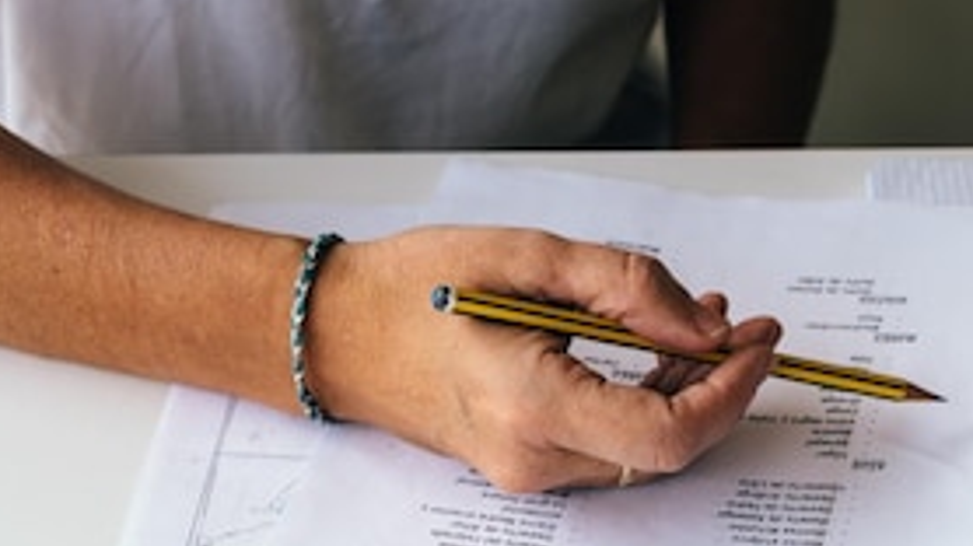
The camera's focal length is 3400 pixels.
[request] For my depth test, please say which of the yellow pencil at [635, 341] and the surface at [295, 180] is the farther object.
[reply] the surface at [295, 180]
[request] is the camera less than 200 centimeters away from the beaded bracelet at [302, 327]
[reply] yep
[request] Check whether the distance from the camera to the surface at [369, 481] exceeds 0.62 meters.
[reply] yep
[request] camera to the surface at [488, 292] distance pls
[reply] 100.5 centimeters
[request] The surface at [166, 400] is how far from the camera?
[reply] 105.1 centimeters
